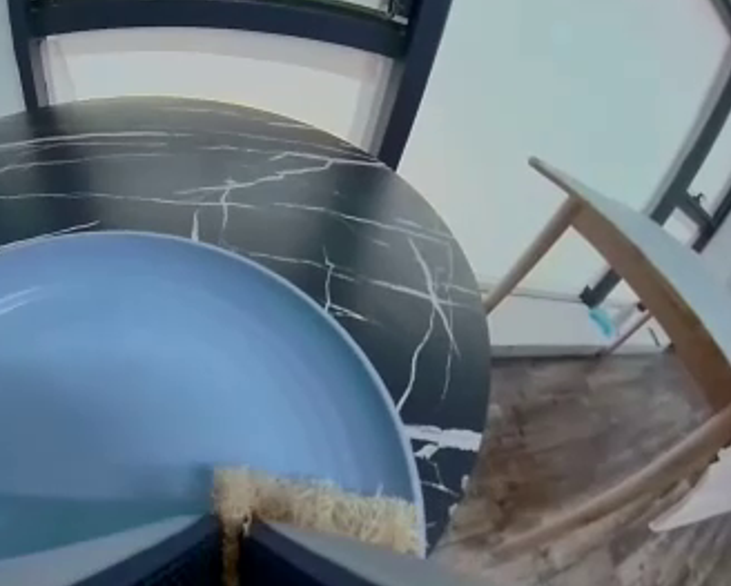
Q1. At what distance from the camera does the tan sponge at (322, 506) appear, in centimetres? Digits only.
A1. 10.1

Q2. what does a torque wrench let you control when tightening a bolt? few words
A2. how much torque is applied

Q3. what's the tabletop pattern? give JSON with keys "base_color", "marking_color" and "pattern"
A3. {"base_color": "black", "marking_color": "white", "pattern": "marble veins"}

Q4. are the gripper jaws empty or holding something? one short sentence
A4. The jaws are holding a rough, fibrous tan piece.

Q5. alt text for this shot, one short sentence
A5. A gripper holds a tan, fibrous scrubber over a blue plate on a round, dark table.

